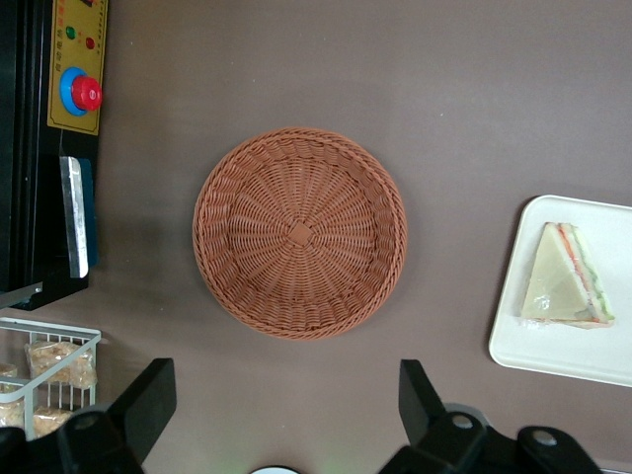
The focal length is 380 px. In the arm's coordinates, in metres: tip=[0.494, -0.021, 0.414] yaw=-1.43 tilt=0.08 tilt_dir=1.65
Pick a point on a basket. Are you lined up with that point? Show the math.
Basket: at (299, 221)
Spot straight below the gripper: (329, 233)
Error right in the picture: about -0.044 m
Error up in the picture: about 0.018 m
Picture right, in the arm's axes = (cos(yaw), sin(yaw)) = (cos(-1.43), sin(-1.43)) = (0.140, -0.990)
Picture up, in the arm's axes = (-sin(yaw), cos(yaw)) = (0.990, 0.140)
Move = error right * picture right + error up * picture up = -0.044 * (0.140, -0.990) + 0.018 * (0.990, 0.140) = (0.012, 0.046) m
Target = tip + move = (0.494, -0.021) + (0.012, 0.046) = (0.506, 0.025) m
Distance to move = sqrt(0.012^2 + 0.046^2) = 0.048 m
Lined up (within 0.02 m)? 0.048 >= 0.02, so no
